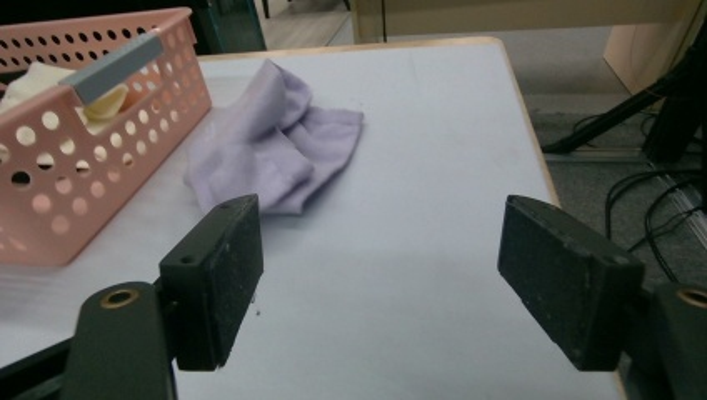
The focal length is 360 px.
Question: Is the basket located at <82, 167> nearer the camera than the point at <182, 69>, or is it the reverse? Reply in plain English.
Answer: Out of the basket located at <82, 167> and the point at <182, 69>, closest to the camera is the basket located at <82, 167>.

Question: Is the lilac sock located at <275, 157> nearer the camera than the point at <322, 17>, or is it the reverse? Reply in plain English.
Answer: Out of the lilac sock located at <275, 157> and the point at <322, 17>, closest to the camera is the lilac sock located at <275, 157>.

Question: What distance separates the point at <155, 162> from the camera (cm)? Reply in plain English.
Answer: The point at <155, 162> appears at a camera distance of 26.7 centimetres.

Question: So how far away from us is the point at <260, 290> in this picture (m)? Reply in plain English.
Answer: From the lens, the point at <260, 290> is about 0.175 metres away.

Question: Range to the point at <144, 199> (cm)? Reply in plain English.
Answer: The point at <144, 199> appears at a camera distance of 24.4 centimetres.

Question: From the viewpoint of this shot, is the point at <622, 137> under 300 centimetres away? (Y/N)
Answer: Y

